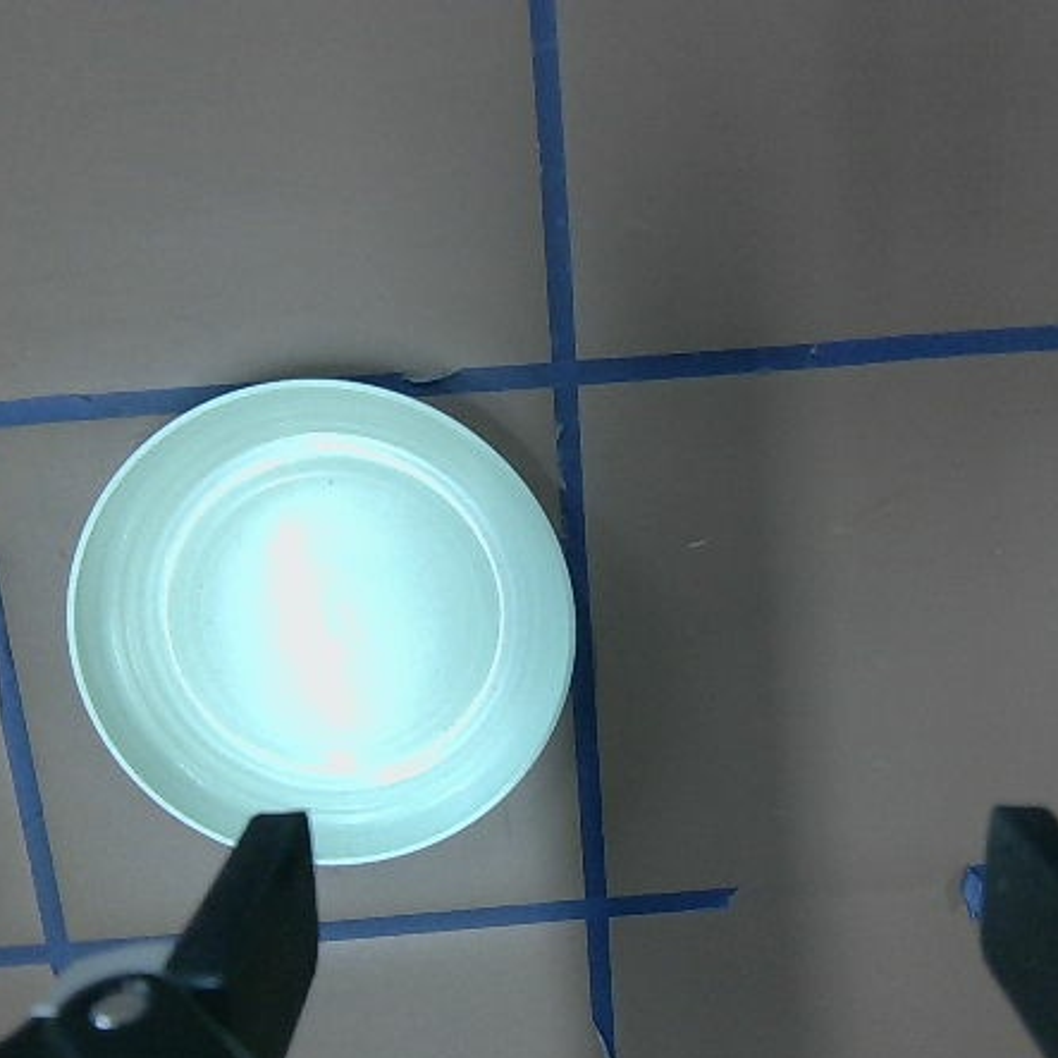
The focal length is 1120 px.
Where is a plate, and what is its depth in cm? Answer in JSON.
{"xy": [321, 598], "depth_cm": 45.4}
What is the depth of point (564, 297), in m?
0.436
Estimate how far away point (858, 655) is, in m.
0.477
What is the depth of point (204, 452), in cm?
43.1
